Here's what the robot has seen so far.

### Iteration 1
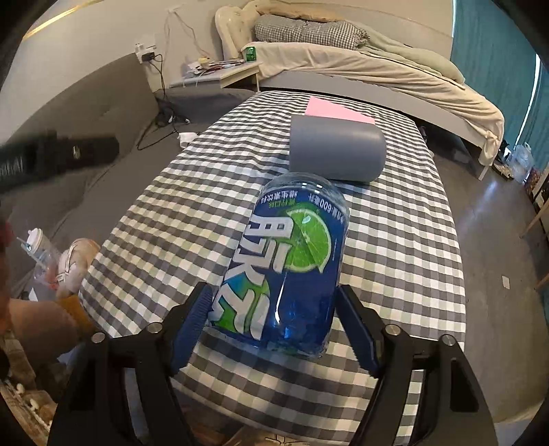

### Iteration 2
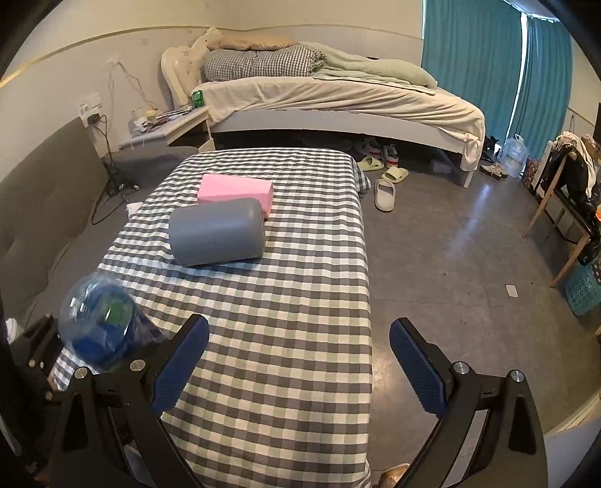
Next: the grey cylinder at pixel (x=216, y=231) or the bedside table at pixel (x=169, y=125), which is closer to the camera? the grey cylinder
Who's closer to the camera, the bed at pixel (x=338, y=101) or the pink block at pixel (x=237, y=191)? the pink block
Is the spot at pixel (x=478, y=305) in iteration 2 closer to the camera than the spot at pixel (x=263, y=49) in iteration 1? yes
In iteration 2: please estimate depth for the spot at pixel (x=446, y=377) 6.0 centimeters
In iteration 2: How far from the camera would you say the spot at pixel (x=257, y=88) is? 113.3 centimeters
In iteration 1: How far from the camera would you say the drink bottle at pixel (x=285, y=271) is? 9.5 centimeters
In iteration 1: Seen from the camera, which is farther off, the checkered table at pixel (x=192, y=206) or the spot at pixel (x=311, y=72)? the spot at pixel (x=311, y=72)
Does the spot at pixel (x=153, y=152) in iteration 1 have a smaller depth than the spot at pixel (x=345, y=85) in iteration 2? yes
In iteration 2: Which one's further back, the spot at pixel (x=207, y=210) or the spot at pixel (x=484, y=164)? the spot at pixel (x=484, y=164)
